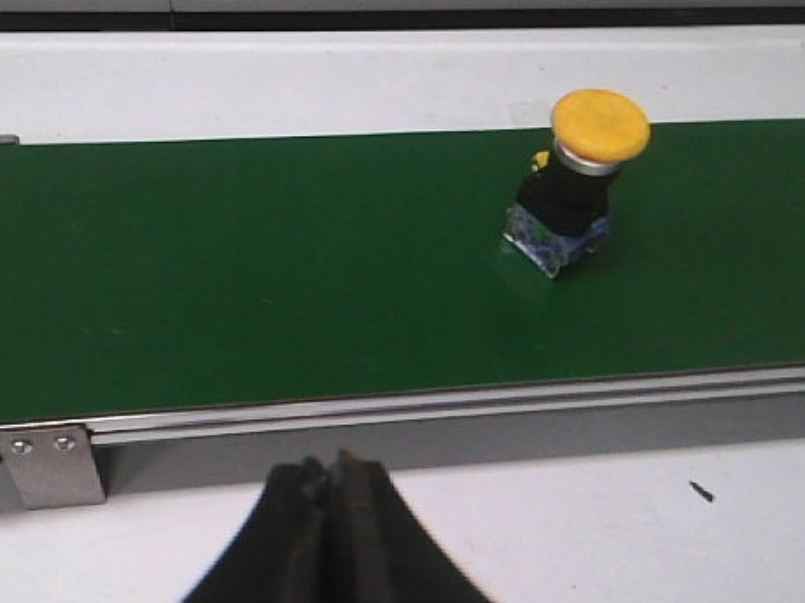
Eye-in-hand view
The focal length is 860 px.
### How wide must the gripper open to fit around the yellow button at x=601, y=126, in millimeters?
About 36 millimeters.

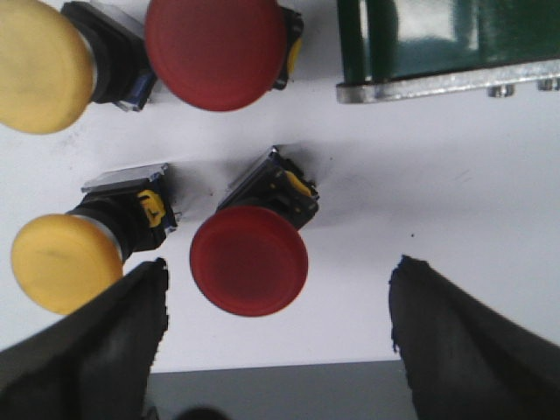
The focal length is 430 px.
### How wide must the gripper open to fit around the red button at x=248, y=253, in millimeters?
About 37 millimeters.

